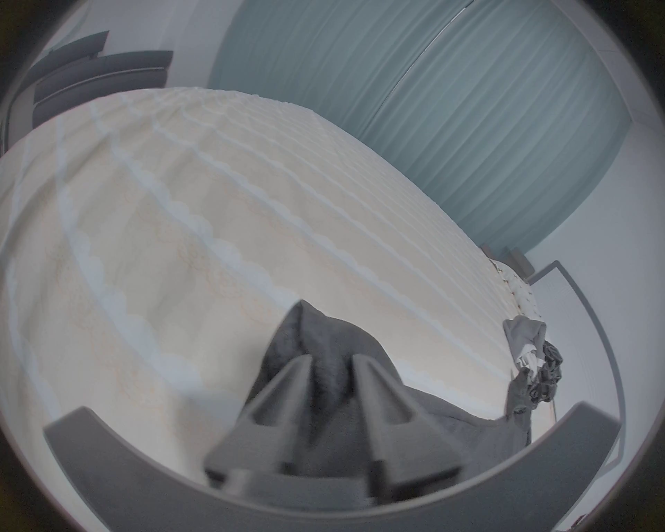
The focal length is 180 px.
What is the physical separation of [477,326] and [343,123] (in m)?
1.396

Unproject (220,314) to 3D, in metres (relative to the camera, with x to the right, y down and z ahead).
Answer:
(-0.064, 0.028, 0.092)

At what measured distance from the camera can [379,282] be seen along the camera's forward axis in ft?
0.607

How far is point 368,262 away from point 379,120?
1.307 meters

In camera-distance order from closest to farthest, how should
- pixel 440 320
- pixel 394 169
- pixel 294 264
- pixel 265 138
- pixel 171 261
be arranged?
pixel 171 261 < pixel 294 264 < pixel 440 320 < pixel 265 138 < pixel 394 169

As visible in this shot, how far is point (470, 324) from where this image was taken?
0.255 m

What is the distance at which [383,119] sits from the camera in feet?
3.237

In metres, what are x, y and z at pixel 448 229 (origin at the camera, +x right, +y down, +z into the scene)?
(0.472, -0.148, 0.642)

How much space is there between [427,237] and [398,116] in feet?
3.670

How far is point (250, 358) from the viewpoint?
0.284 ft

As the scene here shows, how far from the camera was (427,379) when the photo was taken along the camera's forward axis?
5.48 inches

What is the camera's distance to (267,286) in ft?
0.390

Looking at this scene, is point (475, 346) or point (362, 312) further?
point (475, 346)

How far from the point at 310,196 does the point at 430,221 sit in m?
0.455

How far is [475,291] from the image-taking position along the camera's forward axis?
0.382m

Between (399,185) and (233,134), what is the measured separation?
55.7cm

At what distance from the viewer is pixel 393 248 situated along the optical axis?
252mm

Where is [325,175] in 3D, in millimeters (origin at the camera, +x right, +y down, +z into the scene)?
(-9, -154, 286)

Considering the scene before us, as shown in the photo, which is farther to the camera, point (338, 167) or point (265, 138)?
point (338, 167)

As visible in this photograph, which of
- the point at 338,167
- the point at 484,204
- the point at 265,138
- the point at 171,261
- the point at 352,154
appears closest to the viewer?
the point at 171,261

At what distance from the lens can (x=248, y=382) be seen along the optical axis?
7.9 centimetres

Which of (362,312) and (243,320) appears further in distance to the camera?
(362,312)

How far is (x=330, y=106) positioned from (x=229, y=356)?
4.965ft
